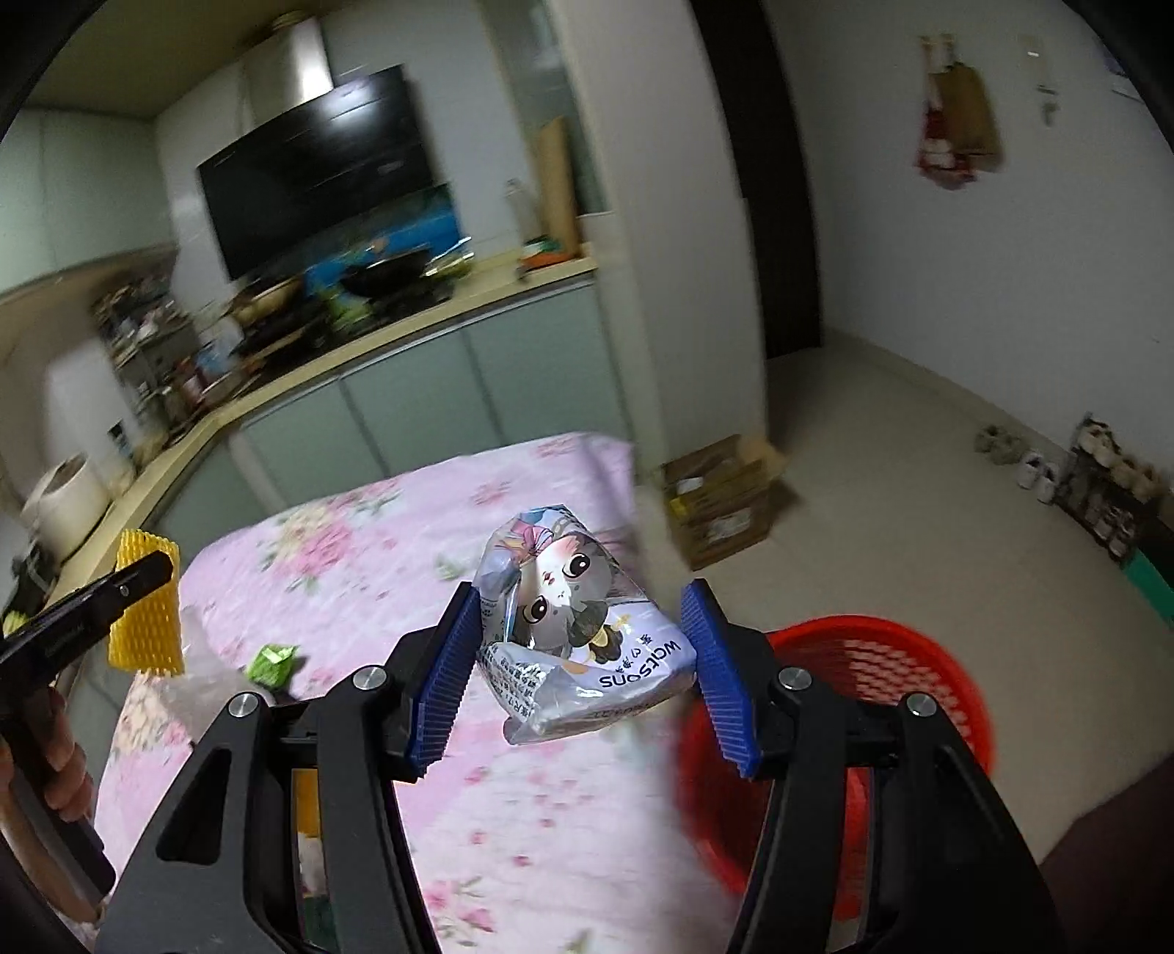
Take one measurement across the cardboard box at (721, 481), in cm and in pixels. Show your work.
Actual size ≈ 29.4 cm
Edges: (707, 447), (749, 545)
Size in pixels = √((749 - 707)² + (545 - 447)²) = 107 px
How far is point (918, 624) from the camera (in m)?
0.83
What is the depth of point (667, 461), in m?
1.19
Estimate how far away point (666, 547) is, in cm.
128.1
